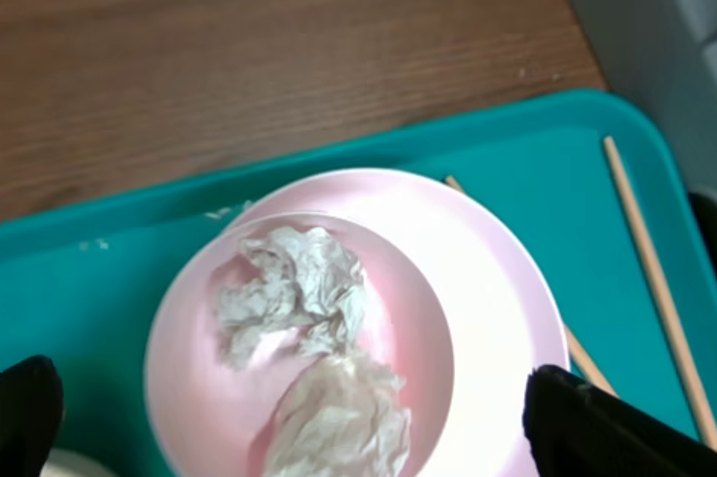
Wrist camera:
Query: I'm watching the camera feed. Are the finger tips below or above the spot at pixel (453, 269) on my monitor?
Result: The finger tips appear below the spot at pixel (453, 269) in the photo.
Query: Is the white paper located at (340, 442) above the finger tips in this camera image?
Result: No.
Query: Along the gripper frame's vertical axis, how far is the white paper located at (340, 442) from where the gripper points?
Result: About 0.096 m down.
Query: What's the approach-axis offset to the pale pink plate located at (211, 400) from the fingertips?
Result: 0.086 m ahead.
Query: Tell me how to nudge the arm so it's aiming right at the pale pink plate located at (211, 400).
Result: The offset is 0.036 m left and 0.098 m down.
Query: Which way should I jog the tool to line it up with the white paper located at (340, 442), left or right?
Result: Looks like right.
